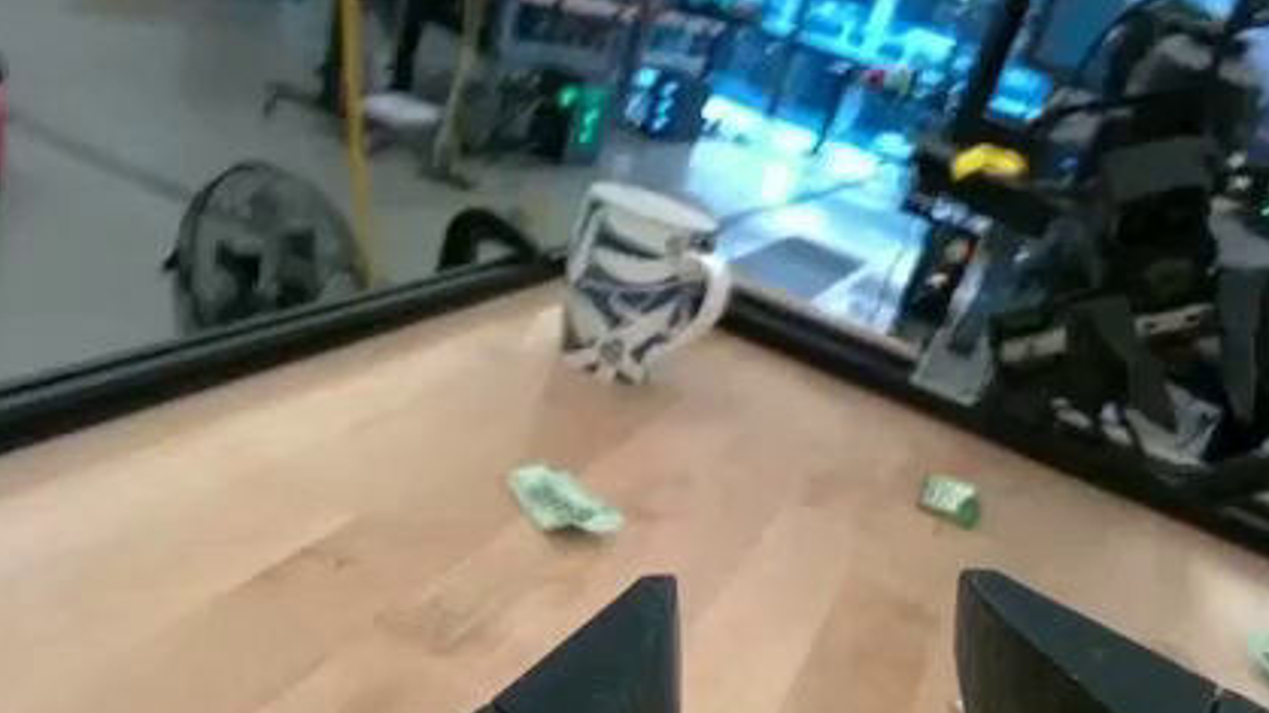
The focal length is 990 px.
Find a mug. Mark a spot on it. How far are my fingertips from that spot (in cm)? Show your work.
Where the fingertips would meet: pixel (812, 604), depth: about 11.0 cm
Mug: pixel (648, 283), depth: about 58.1 cm
Ahead = object depth - fingertip depth = 58.1 - 11.0 = 47.1 cm
Right of the fingertips: about -5.3 cm
Down from the fingertips: about -10.7 cm
Total distance = sqrt(ahead^2 + right^2 + down^2) = sqrt(47.1^2 + (-5.3)^2 + (-10.7)^2) = 48.6 cm
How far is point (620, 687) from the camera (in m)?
0.077
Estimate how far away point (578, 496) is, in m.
0.472
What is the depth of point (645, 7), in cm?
422.2
